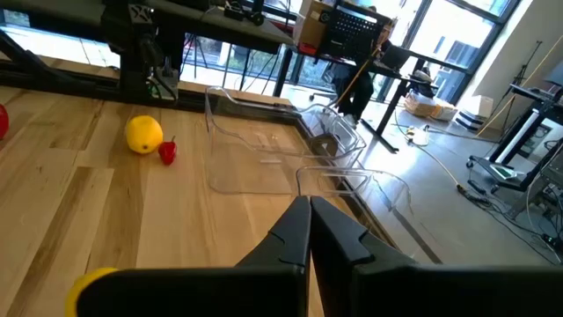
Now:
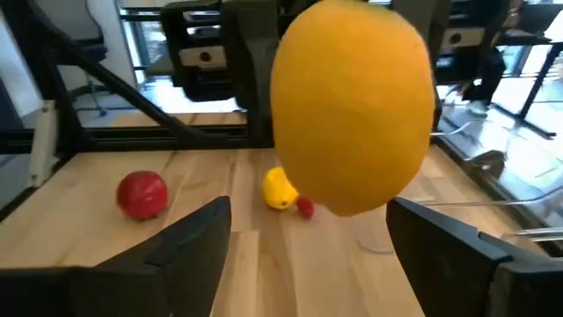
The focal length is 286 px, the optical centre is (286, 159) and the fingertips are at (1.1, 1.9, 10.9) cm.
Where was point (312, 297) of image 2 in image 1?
[158, 219]
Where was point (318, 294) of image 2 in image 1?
[163, 218]
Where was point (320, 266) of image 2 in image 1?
[171, 199]
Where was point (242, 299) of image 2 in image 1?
[86, 218]
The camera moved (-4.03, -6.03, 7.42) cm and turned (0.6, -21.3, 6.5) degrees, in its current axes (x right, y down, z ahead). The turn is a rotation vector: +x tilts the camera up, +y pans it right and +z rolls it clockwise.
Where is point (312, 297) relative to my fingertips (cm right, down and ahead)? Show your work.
Match in image 1: (158, 219)
Lens distortion: small
With the camera's turn undone = (158, 219) rotated by (-0.6, 21.3, -6.5) degrees = (279, 224)
Shift in y = 224 - 297 = -73 px
Pixels from centre = 224 - 159 = 65 px
Depth = (focal length * move down - pixels from centre * move ahead) / shift = (286 * (-6.03) - 65 * 7.42) / (-73) = (-1724.58 - 482.3) / (-73) = -2206.88 / (-73) = 30.2 cm
Right of the camera = (x - centre x) * depth / focal length = (312 - 286) * 30.2 / 286 = 2.7 cm
Down from the camera = (y - centre y) * depth / focal length = (297 - 159) * 30.2 / 286 = 14.6 cm
Offset = (right, down, depth) - fingertips = (2.7, 14.6, 30.2) - (1.1, 1.9, 10.9) = (1.6, 12.7, 19.3) cm
Would closing now pinch that exact spot? no
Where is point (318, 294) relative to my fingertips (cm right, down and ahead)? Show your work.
Match in image 1: (163, 218)
Lens distortion: small
With the camera's turn undone = (163, 218) rotated by (-0.6, 21.3, -6.5) degrees = (283, 223)
Shift in y = 223 - 294 = -71 px
Pixels from centre = 223 - 159 = 64 px
Depth = (focal length * move down - pixels from centre * move ahead) / shift = (286 * (-6.03) - 64 * 7.42) / (-71) = (-1724.58 - 474.88) / (-71) = -2199.46 / (-71) = 31.0 cm
Right of the camera = (x - centre x) * depth / focal length = (318 - 286) * 31.0 / 286 = 3.5 cm
Down from the camera = (y - centre y) * depth / focal length = (294 - 159) * 31.0 / 286 = 14.6 cm
Offset = (right, down, depth) - fingertips = (3.5, 14.6, 31.0) - (1.1, 1.9, 10.9) = (2.4, 12.7, 20.1) cm
Would closing now pinch that exact spot? no
